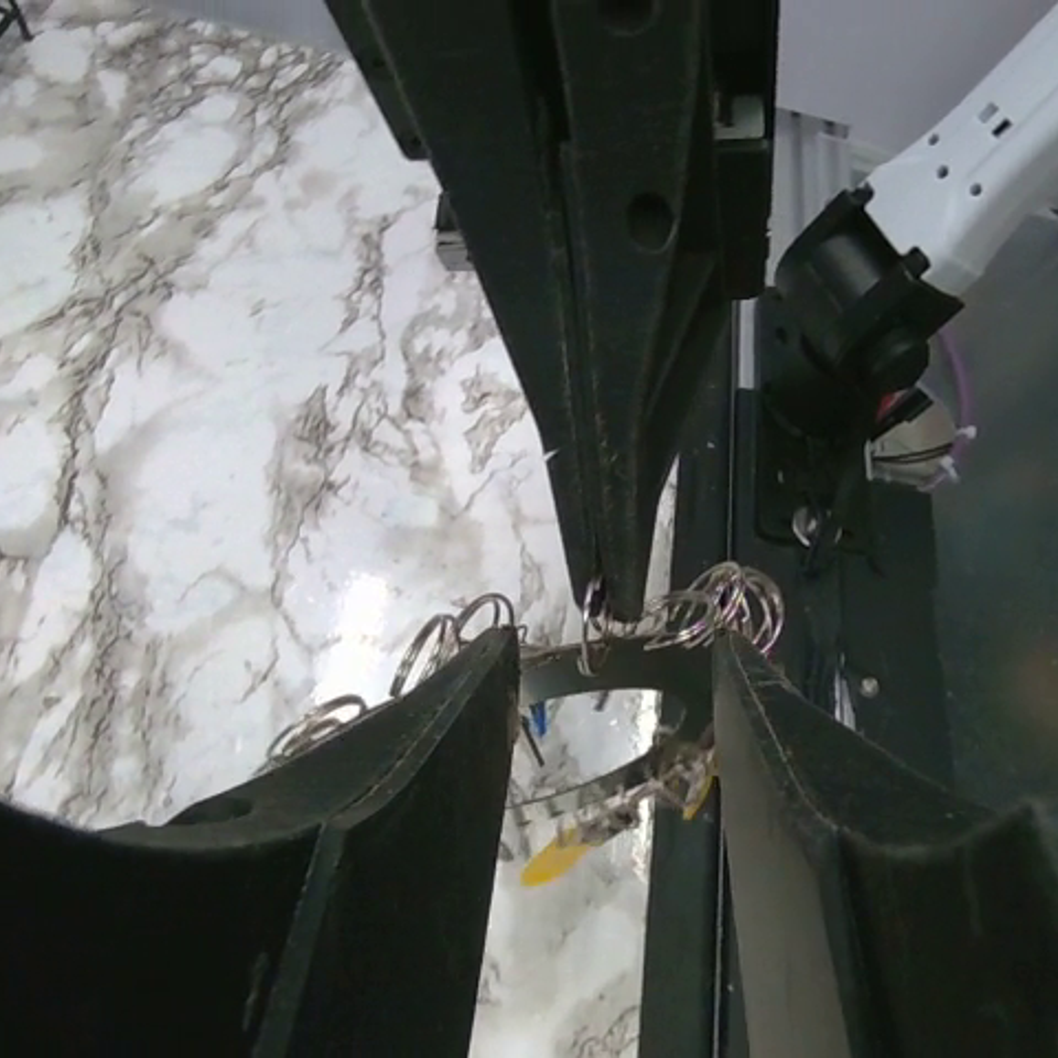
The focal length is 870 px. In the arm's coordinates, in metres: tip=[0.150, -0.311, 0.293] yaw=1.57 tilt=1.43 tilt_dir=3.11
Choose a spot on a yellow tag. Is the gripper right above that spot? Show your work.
Yellow tag: at (547, 865)
Where the gripper would land: (508, 903)
Gap right in the image ≈ 0.016 m
Gap up in the image ≈ 0.015 m
Image right, in the arm's axes = (cos(yaw), sin(yaw)) = (cos(1.57), sin(1.57)) = (0.001, 1.000)
Image up, in the arm's axes = (-sin(yaw), cos(yaw)) = (-1.000, 0.001)
Move = gap right · image right + gap up · image up = 0.016 · (0.001, 1.000) + 0.015 · (-1.000, 0.001) = (-0.015, 0.016) m
Target = tip + move = (0.150, -0.311) + (-0.015, 0.016) = (0.135, -0.295) m
Distance to move = √((-0.015)² + 0.016²) = 0.022 m
Lined up (within 0.02 m)? 0.022 ≥ 0.02, so no
